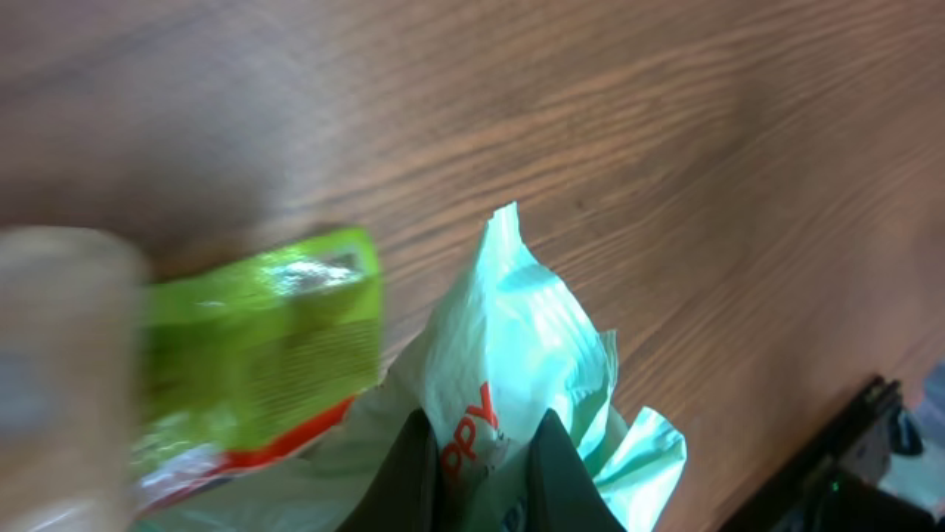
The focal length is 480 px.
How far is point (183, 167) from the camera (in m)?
0.19
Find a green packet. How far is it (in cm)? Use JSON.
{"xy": [263, 327], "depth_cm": 21.3}
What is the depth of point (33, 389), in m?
0.18
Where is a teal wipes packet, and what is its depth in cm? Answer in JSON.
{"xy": [510, 356], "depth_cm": 8.8}
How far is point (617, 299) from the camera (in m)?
0.31
